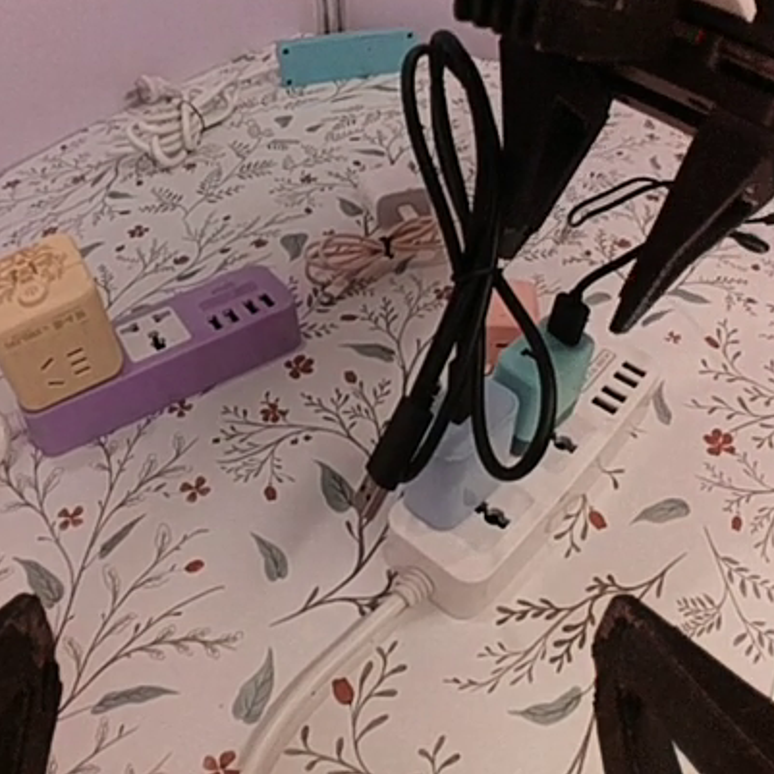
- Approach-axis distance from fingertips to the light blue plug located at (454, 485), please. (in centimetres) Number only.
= 12
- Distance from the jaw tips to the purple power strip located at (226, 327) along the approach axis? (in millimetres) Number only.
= 243
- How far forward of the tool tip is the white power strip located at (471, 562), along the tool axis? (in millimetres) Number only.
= 103
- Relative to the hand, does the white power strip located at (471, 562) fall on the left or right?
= right
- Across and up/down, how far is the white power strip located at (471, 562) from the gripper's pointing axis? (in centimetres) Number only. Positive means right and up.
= (5, -9)
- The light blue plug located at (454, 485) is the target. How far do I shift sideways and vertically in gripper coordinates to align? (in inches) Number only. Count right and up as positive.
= (2, -3)
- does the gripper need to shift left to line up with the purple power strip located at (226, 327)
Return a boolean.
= True
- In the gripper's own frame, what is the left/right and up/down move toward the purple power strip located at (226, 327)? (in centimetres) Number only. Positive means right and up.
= (-5, -7)
